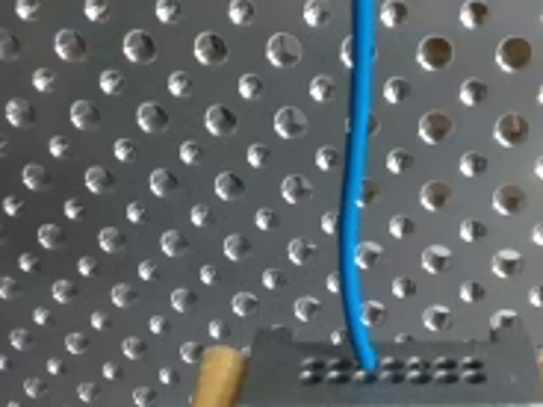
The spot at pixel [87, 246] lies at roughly 0.28 m from the camera.
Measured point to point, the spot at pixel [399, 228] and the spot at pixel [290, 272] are 0.04 m apart.
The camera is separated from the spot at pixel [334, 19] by 0.23 m.
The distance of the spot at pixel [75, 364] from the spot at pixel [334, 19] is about 0.15 m.
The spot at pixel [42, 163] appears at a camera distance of 0.27 m.
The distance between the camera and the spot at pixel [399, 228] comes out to 0.25 m.
